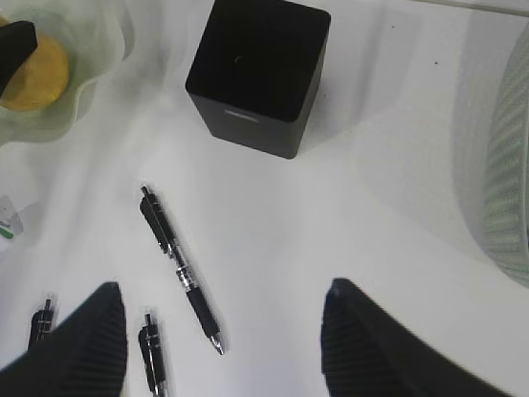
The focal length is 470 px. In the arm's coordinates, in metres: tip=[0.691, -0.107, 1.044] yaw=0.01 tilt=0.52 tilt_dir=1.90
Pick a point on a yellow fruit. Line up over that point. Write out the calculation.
Yellow fruit: pixel (36, 84)
Going straight down, the gripper lands at: (270, 247)
Offset right in the image: about -0.185 m
Offset up in the image: about 0.131 m
Image right, in the arm's axes = (cos(yaw), sin(yaw)) = (cos(0.01), sin(0.01)) = (1.000, 0.010)
Image up, in the arm's axes = (-sin(yaw), cos(yaw)) = (-0.010, 1.000)
Move = offset right * image right + offset up * image up = -0.185 * (1.000, 0.010) + 0.131 * (-0.010, 1.000) = (-0.186, 0.129) m
Target = tip + move = (0.691, -0.107) + (-0.186, 0.129) = (0.505, 0.022) m
Length of the move = sqrt((-0.186)^2 + 0.129^2) = 0.226 m
Lined up to begin with (within 0.02 m)? 0.226 >= 0.02, so no
